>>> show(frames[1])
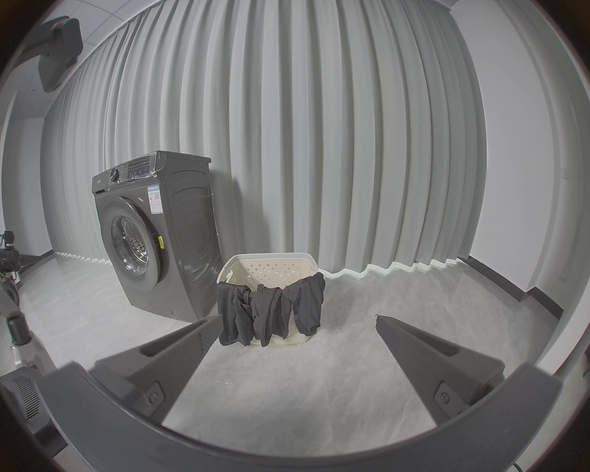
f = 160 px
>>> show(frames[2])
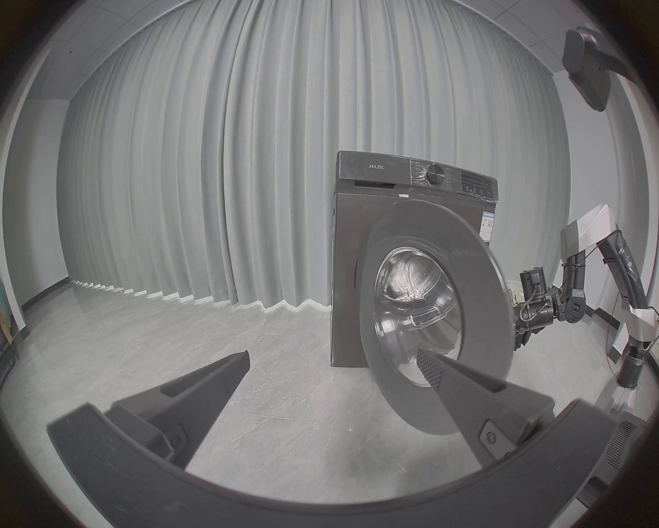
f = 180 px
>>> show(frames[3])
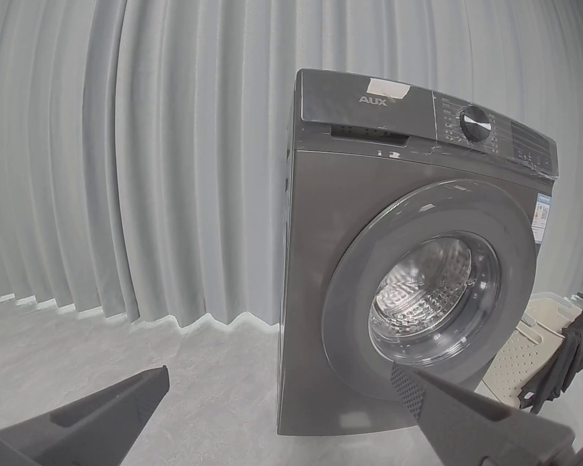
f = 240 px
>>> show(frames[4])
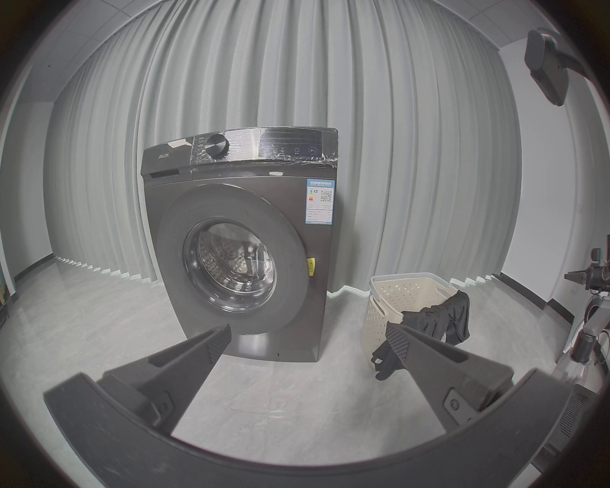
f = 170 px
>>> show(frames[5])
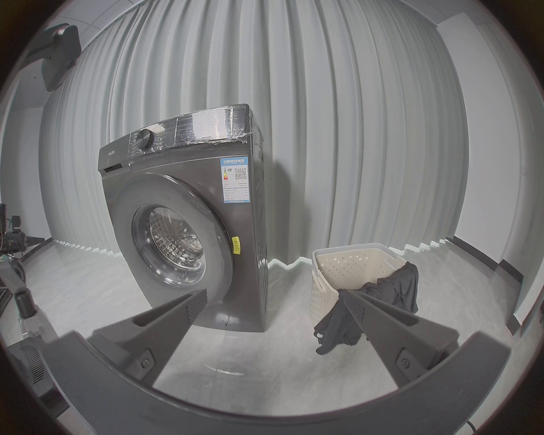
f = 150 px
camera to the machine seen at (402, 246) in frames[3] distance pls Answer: 14.2 inches
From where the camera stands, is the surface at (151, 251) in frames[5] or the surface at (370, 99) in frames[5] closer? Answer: the surface at (151, 251) in frames[5]
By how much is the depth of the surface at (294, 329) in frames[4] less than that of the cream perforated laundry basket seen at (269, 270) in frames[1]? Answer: 10.4 inches
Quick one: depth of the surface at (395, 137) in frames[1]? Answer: 35.4 inches
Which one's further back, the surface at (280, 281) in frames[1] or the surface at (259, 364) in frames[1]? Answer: the surface at (280, 281) in frames[1]
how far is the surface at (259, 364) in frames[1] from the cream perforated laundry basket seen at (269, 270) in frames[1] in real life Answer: 16.9 inches
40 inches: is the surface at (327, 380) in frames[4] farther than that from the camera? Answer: no
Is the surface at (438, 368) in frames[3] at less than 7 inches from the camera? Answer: no
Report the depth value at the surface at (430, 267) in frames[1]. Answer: 47.1 inches
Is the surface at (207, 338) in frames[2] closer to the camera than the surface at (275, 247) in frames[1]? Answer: yes
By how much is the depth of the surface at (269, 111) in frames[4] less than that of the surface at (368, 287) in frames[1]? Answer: 11.9 inches
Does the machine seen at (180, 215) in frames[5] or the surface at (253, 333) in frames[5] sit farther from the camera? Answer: the surface at (253, 333) in frames[5]
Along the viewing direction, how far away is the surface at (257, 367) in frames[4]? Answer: 22.9 inches
